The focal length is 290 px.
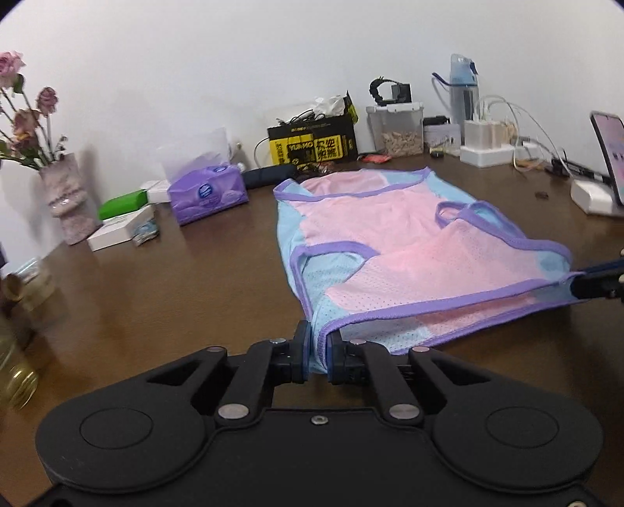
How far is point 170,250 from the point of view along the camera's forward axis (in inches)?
15.79

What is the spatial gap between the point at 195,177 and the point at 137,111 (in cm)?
39.3

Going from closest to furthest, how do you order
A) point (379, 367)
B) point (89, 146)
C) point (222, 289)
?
1. point (379, 367)
2. point (222, 289)
3. point (89, 146)

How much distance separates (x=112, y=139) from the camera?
2.053ft

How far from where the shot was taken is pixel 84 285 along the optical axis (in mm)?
363

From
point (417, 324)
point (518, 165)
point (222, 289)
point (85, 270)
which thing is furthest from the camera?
point (518, 165)

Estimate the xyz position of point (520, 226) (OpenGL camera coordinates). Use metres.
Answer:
(0.243, 0.036, -0.288)

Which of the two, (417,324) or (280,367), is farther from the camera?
(417,324)

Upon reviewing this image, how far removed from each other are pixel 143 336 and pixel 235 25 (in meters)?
0.71

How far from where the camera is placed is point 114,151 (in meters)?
0.64

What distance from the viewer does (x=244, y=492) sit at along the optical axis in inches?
1.43

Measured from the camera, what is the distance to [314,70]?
607 mm

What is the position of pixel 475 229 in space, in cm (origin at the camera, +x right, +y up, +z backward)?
(13.4, 2.2, -22.3)

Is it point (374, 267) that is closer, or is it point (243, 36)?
point (374, 267)

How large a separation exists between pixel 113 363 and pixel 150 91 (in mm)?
698

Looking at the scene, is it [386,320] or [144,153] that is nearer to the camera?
[386,320]

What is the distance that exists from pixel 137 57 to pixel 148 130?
0.22 metres

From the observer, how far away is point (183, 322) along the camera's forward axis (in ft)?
0.81

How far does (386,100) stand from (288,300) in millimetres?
550

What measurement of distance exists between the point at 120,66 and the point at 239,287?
0.76 metres

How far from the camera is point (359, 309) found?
6.86 inches

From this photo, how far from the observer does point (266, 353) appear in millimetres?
92

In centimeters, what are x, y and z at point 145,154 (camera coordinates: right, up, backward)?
(-47.7, 27.8, -66.5)
